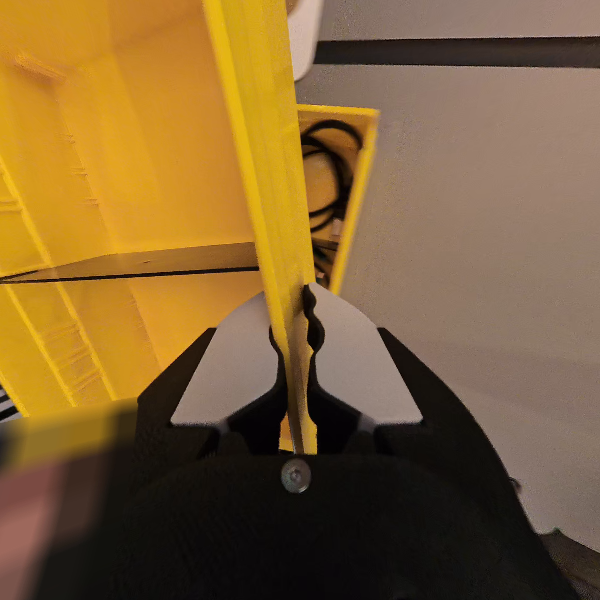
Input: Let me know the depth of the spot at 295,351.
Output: 0.113 meters.
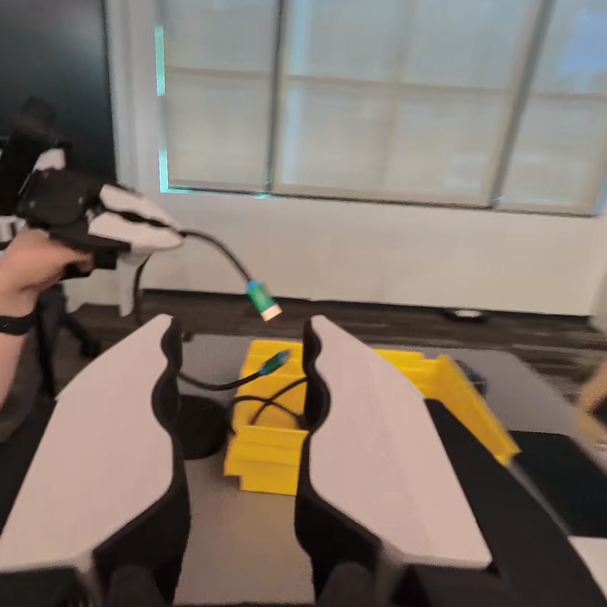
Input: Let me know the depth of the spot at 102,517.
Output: 0.061 meters.
